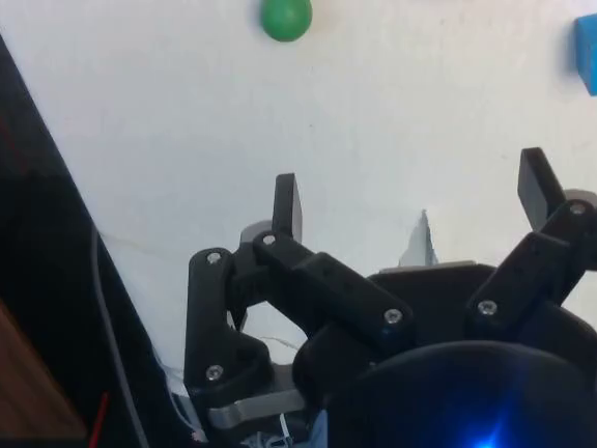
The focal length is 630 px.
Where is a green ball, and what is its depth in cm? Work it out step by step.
Pixel: (284, 18)
Edges: (259, 21), (311, 21)
Span in pixels = 311 − 259 = 52 px
Real span ≈ 4.2 cm
Depth = focal length × real span ÷ span in pixels = 630 × 4.2 ÷ 52 = 50.9 cm
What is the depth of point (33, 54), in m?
0.572
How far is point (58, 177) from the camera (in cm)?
158.5
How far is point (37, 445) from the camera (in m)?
1.136
